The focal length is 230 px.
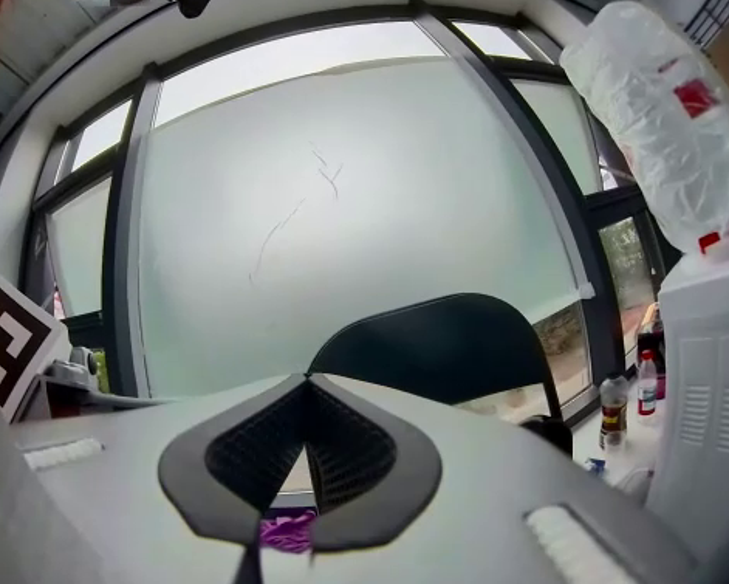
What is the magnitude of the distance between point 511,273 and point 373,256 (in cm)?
45.5

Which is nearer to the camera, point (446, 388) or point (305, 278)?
point (446, 388)

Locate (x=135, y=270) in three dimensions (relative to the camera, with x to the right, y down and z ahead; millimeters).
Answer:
(-818, -54, 597)

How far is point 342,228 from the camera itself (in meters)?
0.688

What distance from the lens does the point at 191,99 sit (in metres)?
0.712

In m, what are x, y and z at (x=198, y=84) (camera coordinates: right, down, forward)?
(-0.806, -1.065, 0.724)

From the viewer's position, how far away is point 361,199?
0.703 metres

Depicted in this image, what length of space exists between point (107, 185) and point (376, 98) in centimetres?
130.8

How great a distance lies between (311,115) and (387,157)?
1.125 ft

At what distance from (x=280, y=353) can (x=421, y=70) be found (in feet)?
4.193

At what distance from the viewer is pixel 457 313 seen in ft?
1.318

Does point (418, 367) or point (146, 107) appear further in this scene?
point (146, 107)

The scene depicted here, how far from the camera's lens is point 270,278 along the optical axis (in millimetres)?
654

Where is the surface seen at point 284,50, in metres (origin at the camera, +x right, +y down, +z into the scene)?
(-0.351, -1.238, 0.783)

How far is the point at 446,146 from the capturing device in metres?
0.753

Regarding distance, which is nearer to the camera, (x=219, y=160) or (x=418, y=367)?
(x=418, y=367)

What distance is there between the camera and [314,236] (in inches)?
26.69

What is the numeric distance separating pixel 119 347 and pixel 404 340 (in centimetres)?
83.5

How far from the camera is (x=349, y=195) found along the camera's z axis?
70.0 cm

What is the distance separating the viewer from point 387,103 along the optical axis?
75.4 cm

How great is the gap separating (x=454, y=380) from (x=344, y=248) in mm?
456
